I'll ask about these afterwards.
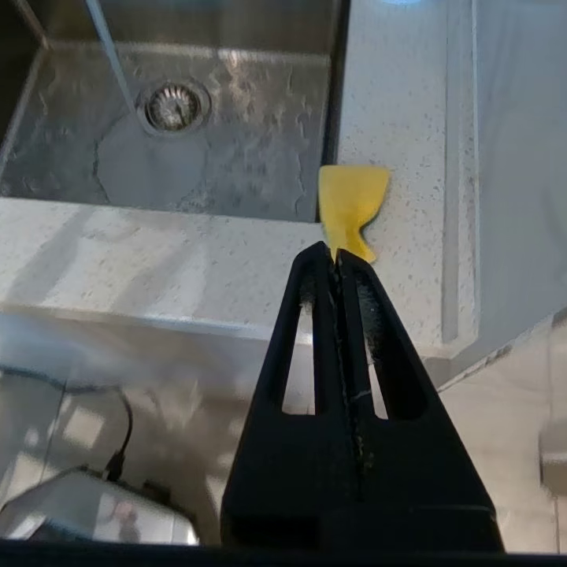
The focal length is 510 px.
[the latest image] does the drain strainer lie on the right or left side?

left

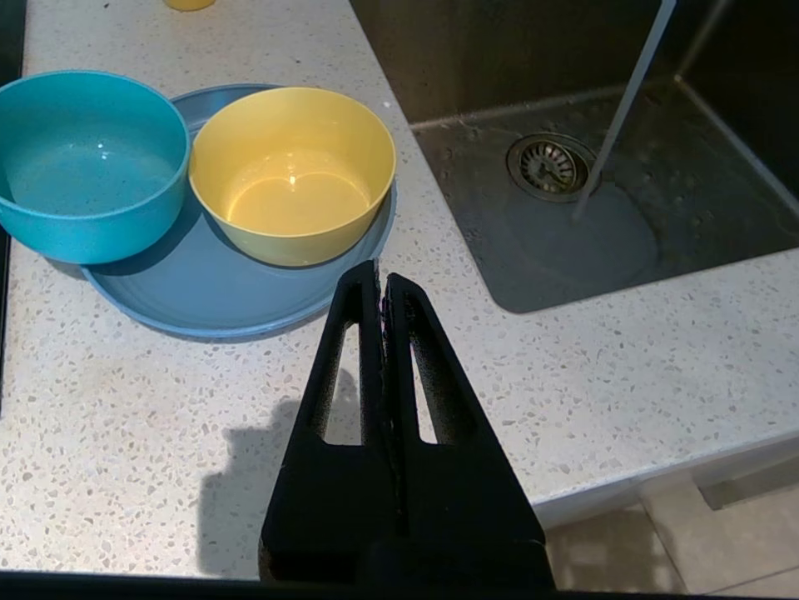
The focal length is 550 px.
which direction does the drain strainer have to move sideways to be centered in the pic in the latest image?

left

